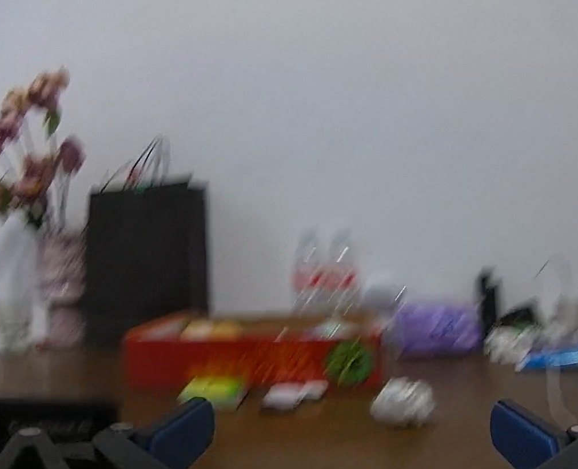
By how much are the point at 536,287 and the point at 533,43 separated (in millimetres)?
604

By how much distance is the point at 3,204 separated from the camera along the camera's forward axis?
767 mm

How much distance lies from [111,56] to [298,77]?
498 millimetres

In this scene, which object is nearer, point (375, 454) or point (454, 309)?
point (375, 454)

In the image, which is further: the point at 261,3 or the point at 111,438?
the point at 261,3

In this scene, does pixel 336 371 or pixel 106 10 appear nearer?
pixel 336 371

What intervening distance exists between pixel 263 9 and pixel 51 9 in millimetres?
680

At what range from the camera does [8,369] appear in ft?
1.915

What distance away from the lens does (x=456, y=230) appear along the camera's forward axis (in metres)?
0.836

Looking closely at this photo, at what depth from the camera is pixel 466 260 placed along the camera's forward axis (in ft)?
2.720

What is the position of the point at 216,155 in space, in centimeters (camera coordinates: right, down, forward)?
(-15.9, -17.4, 90.7)

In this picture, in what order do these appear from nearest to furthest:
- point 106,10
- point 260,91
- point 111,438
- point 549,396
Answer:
point 111,438
point 549,396
point 260,91
point 106,10

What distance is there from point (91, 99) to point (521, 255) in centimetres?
108.0

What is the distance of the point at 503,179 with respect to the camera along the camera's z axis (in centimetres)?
83.1

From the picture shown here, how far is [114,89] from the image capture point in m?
0.953

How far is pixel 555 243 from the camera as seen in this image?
806 mm

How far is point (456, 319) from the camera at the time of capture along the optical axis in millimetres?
653

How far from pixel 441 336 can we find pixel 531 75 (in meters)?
0.674

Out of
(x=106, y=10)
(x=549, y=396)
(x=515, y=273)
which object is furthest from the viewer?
(x=106, y=10)

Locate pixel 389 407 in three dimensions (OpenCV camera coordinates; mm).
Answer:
(87, 154, 349)

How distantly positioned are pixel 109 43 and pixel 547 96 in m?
1.087

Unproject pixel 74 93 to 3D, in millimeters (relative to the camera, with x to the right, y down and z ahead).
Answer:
(-564, -381, 969)

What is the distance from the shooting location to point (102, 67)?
3.162 feet
